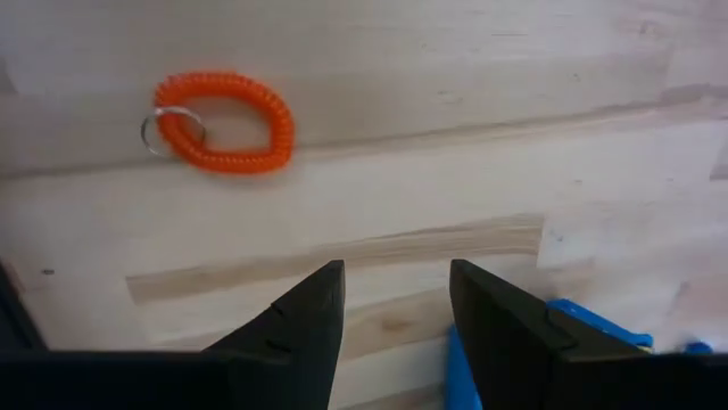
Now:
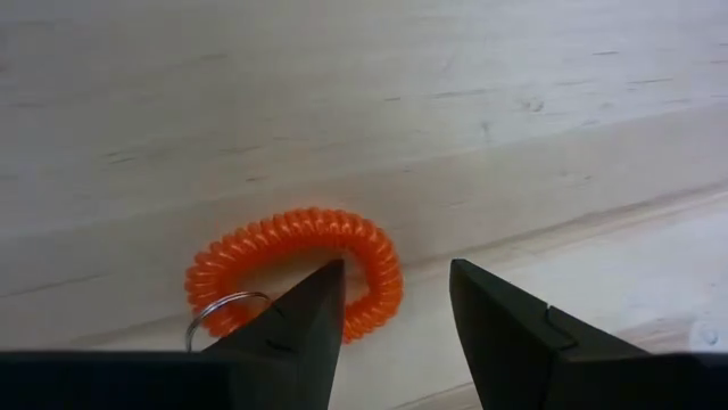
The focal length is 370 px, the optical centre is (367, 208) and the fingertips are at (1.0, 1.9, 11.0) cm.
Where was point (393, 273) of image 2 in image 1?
[288, 140]
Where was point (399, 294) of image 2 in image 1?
[289, 155]
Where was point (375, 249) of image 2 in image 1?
[280, 120]
